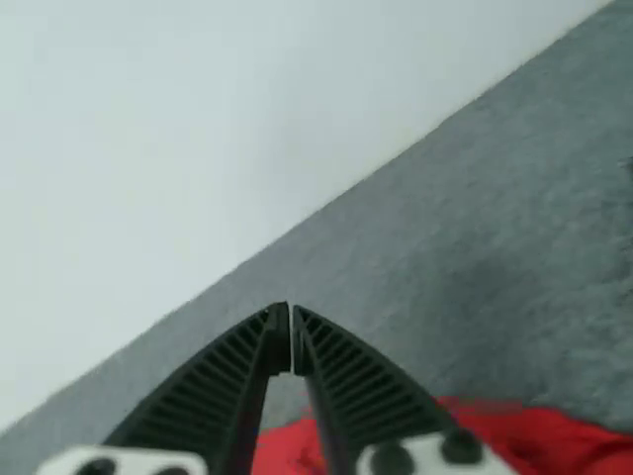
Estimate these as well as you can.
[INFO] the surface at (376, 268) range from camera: 462 mm.
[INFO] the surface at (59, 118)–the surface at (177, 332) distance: 259 mm.
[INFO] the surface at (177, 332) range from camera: 511 mm.
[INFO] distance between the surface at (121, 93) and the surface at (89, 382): 337 mm.
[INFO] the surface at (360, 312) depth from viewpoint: 440 mm.
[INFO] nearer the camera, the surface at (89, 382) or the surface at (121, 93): The surface at (121, 93).
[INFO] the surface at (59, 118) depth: 355 mm.
